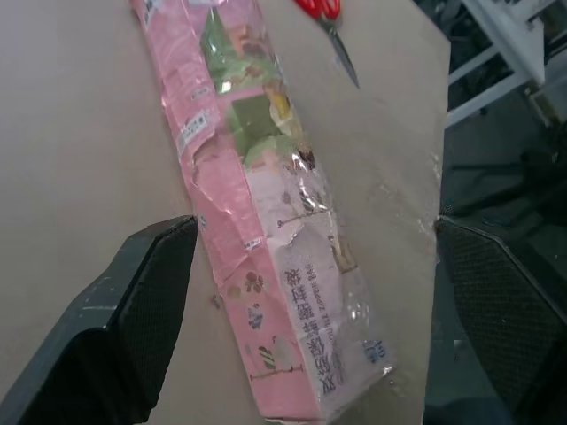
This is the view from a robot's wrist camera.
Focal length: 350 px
Can you see whether the packet near [265, 231] or the spot at [389, 168] is farther from the camera? -> The spot at [389, 168].
Can you see whether the spot at [140, 106] or the spot at [280, 274] is farther from the camera? -> The spot at [140, 106].
Can you see whether the spot at [135, 77] or the spot at [237, 367] is farther from the camera? -> The spot at [135, 77].
Can you see whether the spot at [433, 176] or the spot at [174, 67] is farther from the camera? -> The spot at [433, 176].
Tell me how far it is between the spot at [433, 176] and the packet near [265, 231]. Measure in cm. Round it. -> 25 cm.
How much is the distance from the spot at [174, 67] to the spot at [280, 274] in cm? Round it. -> 12 cm.
